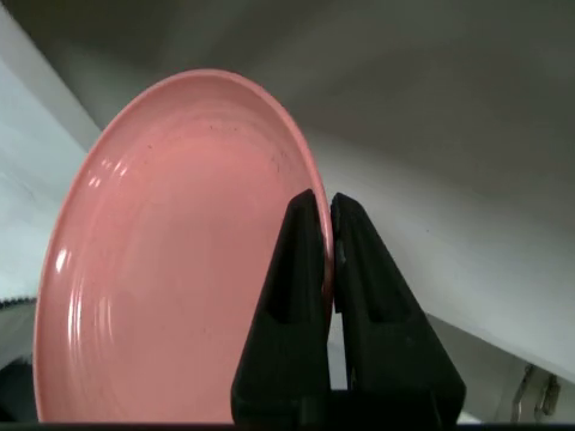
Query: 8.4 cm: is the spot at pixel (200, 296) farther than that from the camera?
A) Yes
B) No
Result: A
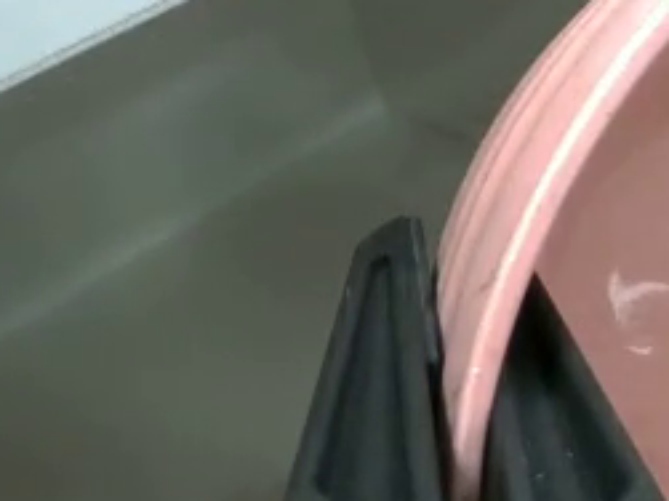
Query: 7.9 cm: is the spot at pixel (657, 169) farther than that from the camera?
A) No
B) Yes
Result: B
